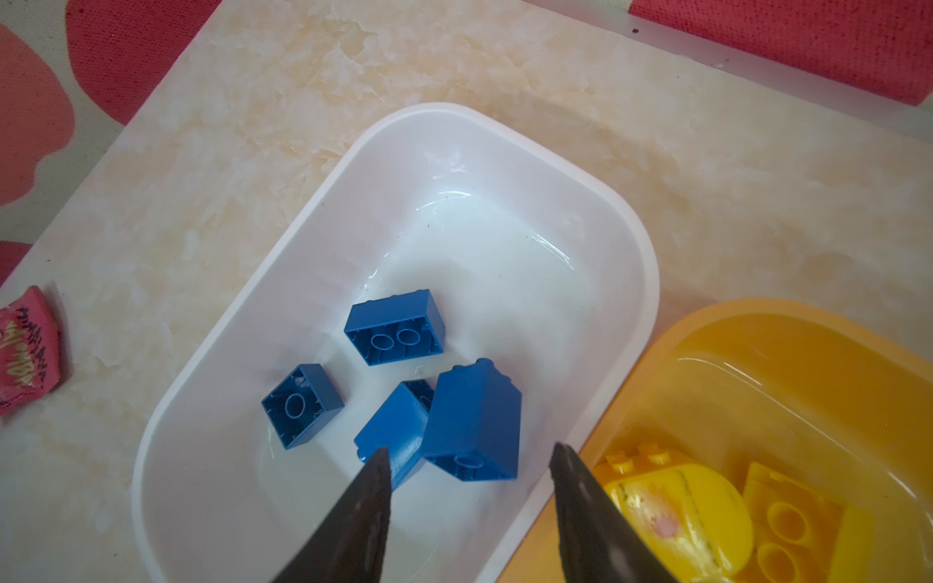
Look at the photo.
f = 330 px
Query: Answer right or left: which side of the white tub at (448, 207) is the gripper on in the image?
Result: Right
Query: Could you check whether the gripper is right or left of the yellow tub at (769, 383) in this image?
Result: Left
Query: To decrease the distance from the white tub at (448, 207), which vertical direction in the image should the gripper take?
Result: Up
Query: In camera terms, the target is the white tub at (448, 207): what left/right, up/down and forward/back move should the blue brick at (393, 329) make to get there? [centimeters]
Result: 2.9 cm right, 7.2 cm up and 3.4 cm forward
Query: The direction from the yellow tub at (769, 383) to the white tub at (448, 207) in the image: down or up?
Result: Up
